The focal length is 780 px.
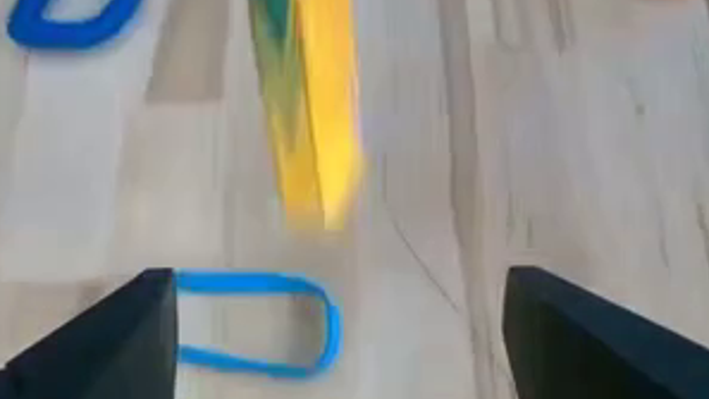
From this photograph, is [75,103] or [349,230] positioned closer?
[349,230]

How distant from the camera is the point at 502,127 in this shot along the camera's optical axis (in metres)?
0.28

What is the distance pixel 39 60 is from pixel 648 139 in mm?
234

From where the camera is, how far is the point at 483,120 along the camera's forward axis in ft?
0.94

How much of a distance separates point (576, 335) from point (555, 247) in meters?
0.18

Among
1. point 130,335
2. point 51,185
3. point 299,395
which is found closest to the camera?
point 130,335

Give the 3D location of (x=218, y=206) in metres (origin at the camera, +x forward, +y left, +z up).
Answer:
(0.277, 0.049, -0.002)

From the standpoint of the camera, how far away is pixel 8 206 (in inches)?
11.06

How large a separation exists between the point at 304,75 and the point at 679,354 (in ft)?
0.34

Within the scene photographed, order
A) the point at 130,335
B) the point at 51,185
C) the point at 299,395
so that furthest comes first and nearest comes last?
the point at 51,185 > the point at 299,395 > the point at 130,335

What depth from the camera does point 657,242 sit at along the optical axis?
0.873 feet

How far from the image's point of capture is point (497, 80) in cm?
29.1

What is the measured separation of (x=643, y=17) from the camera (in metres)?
0.30

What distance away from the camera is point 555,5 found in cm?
30.1

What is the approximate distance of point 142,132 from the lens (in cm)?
29.0

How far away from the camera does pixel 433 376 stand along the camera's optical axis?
0.830 feet

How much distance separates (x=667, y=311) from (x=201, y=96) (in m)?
0.18

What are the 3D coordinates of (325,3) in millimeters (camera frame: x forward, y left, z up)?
(166, 6, 42)

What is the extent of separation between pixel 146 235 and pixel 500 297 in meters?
0.12

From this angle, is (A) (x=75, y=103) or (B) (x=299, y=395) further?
(A) (x=75, y=103)

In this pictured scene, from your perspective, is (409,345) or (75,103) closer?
(409,345)

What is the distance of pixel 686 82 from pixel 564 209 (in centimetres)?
6.7

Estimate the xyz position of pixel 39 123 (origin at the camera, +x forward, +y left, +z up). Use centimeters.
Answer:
(29.3, 12.4, 3.0)
